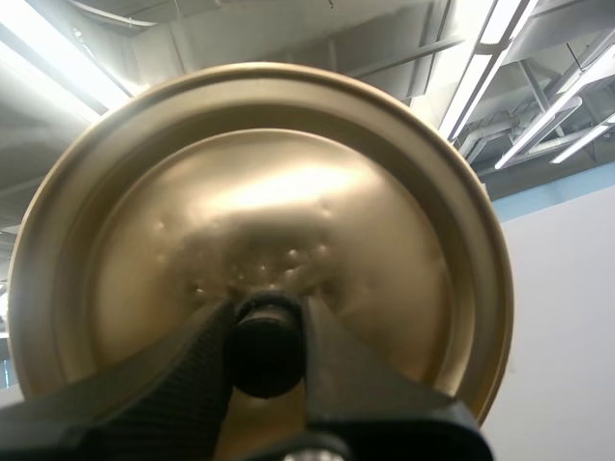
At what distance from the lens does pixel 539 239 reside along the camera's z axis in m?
0.477

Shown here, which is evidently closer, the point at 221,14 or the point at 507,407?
the point at 507,407

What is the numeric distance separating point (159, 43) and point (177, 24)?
0.528 ft

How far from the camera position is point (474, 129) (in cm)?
396.9

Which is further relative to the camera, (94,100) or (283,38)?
(283,38)

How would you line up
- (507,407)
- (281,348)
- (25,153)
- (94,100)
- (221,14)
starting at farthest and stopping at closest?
(25,153) → (221,14) → (94,100) → (507,407) → (281,348)

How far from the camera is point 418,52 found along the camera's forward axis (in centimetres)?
250.2

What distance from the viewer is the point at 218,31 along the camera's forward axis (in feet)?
6.982

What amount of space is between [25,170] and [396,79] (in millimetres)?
2848

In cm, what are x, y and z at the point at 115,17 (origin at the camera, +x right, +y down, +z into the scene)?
(-103.3, -114.7, 201.7)

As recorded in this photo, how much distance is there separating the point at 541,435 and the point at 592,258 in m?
0.219

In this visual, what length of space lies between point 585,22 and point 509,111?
5.017 ft

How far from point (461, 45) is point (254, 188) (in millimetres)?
2898

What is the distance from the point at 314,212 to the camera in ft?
0.439

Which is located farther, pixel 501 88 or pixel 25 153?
pixel 501 88

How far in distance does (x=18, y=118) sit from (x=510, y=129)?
4.306m

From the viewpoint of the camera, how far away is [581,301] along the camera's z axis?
0.442 meters

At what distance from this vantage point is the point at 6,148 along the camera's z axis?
8.552 ft

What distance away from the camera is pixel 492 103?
3539 mm

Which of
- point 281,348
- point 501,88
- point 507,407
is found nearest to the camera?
point 281,348

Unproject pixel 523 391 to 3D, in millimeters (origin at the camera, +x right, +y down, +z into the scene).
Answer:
(250, 187, 428)

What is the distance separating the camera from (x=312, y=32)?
87.61 inches

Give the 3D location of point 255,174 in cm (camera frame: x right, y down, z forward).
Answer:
(-1.8, -2.0, 13.4)
